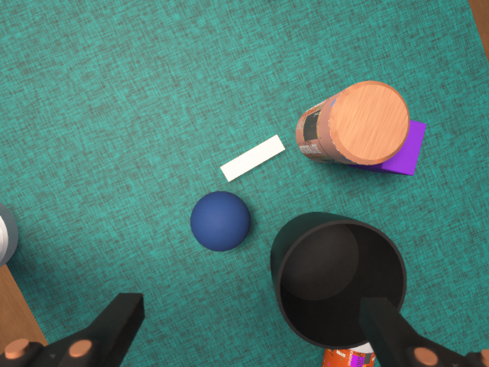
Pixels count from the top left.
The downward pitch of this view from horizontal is 84 degrees.
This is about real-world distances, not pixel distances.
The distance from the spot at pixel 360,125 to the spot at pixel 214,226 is 6.2 inches.
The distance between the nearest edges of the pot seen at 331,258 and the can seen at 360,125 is 2.0 inches.
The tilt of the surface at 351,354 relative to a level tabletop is 23 degrees.
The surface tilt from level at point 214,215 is 23 degrees.
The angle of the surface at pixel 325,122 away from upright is 1 degree.
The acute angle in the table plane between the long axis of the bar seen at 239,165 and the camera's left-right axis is 30 degrees.
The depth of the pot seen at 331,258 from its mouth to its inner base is 3.2 inches.
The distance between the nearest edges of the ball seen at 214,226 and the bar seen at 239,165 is 0.6 inches.
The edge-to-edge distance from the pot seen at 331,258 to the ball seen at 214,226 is 1.3 inches.
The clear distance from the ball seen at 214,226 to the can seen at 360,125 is 3.4 inches.
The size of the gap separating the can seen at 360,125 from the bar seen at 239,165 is 0.6 inches.
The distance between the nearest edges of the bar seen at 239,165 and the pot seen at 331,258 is 3.0 inches.
